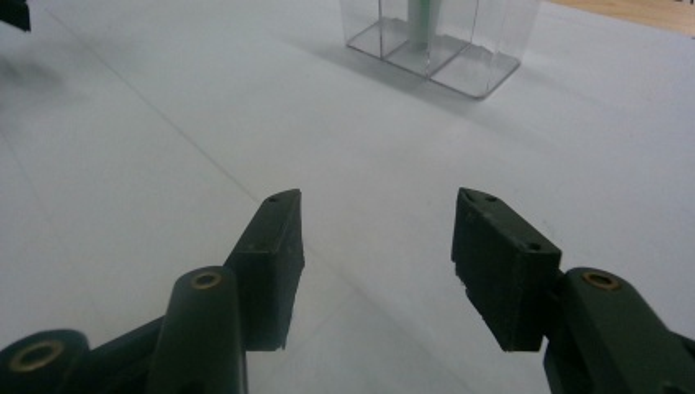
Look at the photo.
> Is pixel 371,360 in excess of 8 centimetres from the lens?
yes
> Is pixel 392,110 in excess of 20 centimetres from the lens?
yes
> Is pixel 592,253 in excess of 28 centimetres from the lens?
no
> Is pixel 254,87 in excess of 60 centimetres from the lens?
no
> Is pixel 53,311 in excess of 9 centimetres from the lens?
yes
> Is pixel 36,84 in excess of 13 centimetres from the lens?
yes
